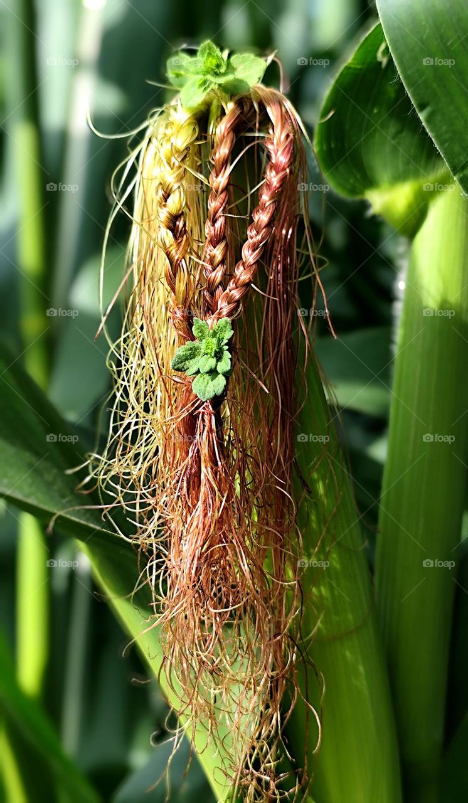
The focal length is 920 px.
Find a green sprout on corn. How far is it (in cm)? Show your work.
Pixel: (206, 358)
Opposite edges: (201, 400), (214, 324)
Size in pixels = sqrt((214 - 201)**2 + (400 - 324)**2) = 77 px
True size ~ 2.1 cm
Depth = focal length * true size / size in pixels = 920 * 2.1 / 77 = 25.1 cm
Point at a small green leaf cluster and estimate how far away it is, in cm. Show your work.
Pixel: (212, 73)
Opposite edges: (169, 79), (266, 68)
Size in pixels = sqrt((266 - 169)**2 + (79 - 68)**2) = 98 px
True size ~ 2.7 cm
Depth = focal length * true size / size in pixels = 920 * 2.7 / 98 = 25.3 cm
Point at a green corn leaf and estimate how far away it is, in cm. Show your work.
Pixel: (377, 138)
Opposite edges: (352, 56), (409, 233)
Size in pixels = sqrt((409 - 352)**2 + (233 - 56)**2) = 186 px
True size ~ 6.0 cm
Depth = focal length * true size / size in pixels = 920 * 6.0 / 186 = 29.7 cm
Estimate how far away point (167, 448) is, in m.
0.278
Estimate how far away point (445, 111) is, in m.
0.252
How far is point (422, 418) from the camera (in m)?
0.300
